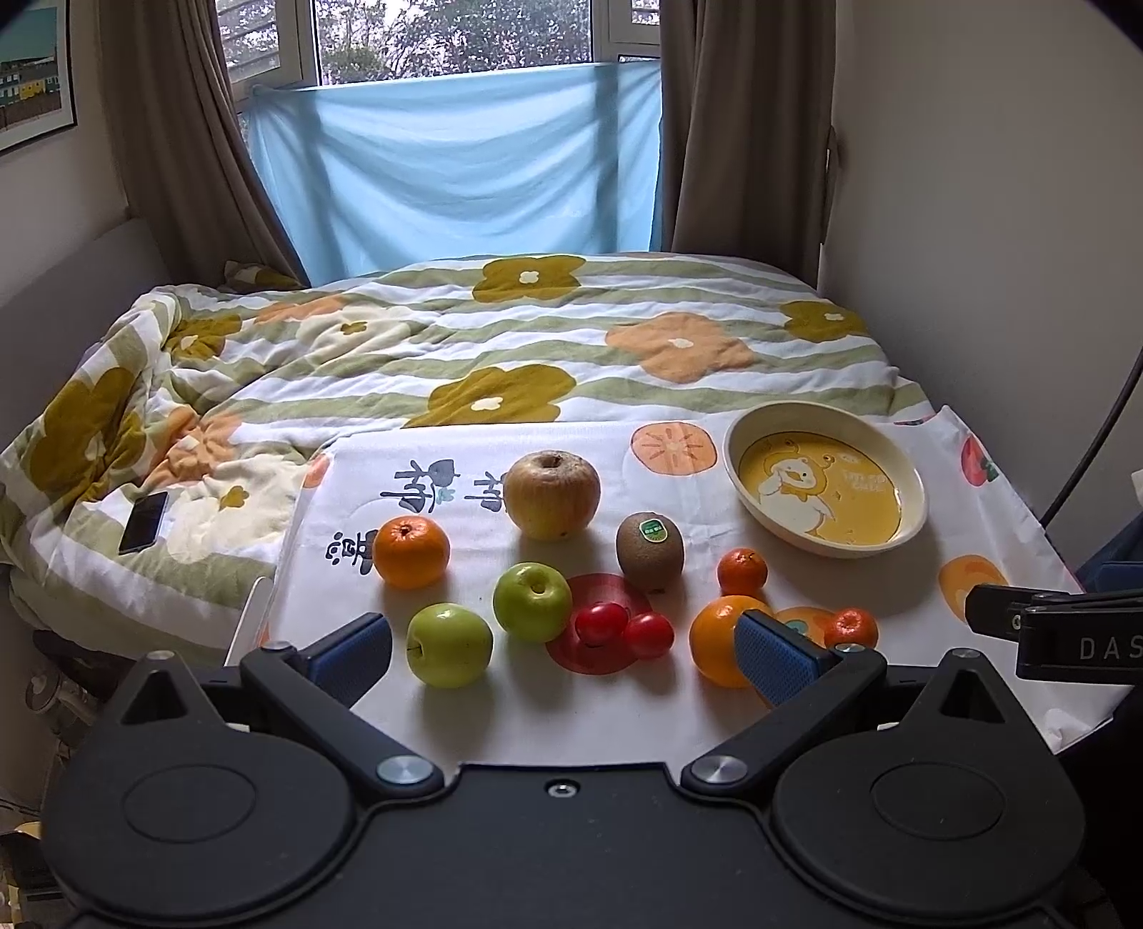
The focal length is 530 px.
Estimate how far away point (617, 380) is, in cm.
90.4
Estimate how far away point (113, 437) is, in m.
0.745
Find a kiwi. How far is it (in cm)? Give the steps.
Pixel: (649, 551)
Edges: (646, 512), (653, 593)
Span in pixels = sqrt((653 - 646)^2 + (593 - 512)^2) = 81 px
True span: about 5.9 cm
Depth = focal length * true span / span in pixels = 530 * 5.9 / 81 = 38.6 cm
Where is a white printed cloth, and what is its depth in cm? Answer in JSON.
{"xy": [501, 701], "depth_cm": 32.3}
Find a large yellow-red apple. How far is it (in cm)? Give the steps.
Pixel: (552, 494)
Edges: (503, 495), (600, 495)
Span in pixels = 600 - 503 = 97 px
True span: about 7.2 cm
Depth = focal length * true span / span in pixels = 530 * 7.2 / 97 = 39.3 cm
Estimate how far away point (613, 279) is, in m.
1.225
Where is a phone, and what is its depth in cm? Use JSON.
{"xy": [143, 522], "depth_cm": 68.8}
